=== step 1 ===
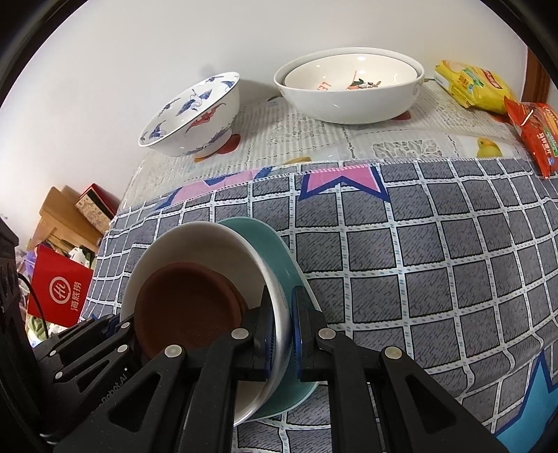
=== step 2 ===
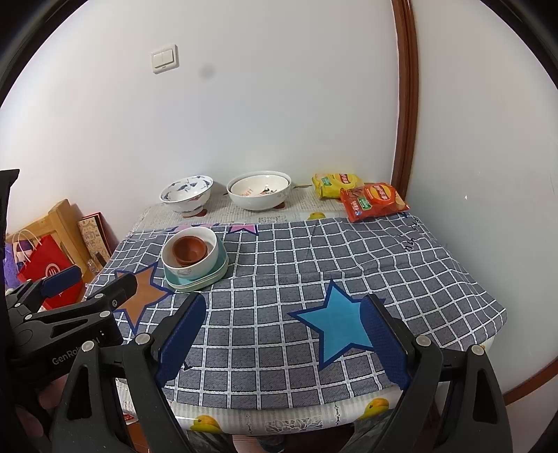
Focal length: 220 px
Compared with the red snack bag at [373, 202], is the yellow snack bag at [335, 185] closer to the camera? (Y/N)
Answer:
N
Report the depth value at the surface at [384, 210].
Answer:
54.5 centimetres
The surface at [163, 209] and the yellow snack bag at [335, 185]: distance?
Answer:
59.5 centimetres
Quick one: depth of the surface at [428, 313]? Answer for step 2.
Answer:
31.5 centimetres
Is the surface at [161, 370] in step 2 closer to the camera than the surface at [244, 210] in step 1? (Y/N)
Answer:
Y
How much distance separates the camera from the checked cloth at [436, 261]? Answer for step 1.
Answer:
13.3 centimetres
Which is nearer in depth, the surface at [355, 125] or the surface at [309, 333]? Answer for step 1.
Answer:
the surface at [309, 333]
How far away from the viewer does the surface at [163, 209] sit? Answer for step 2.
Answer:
68.1 centimetres
